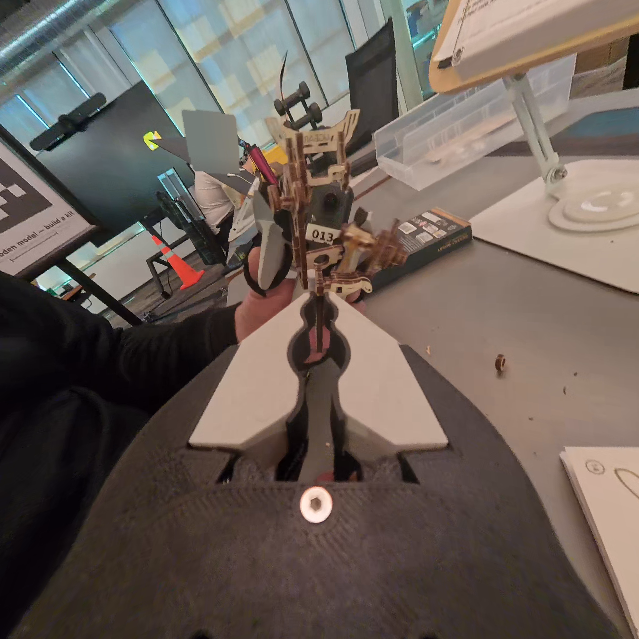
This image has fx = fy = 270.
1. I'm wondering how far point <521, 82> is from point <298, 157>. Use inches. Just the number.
10.2
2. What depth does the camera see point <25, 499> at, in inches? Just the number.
7.5
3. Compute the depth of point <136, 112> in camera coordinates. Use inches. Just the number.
108.4
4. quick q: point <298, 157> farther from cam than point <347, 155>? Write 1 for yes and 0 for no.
0
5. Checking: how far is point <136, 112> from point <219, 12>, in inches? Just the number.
86.5
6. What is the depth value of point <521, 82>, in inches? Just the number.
9.8
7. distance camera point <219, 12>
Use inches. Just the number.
140.6
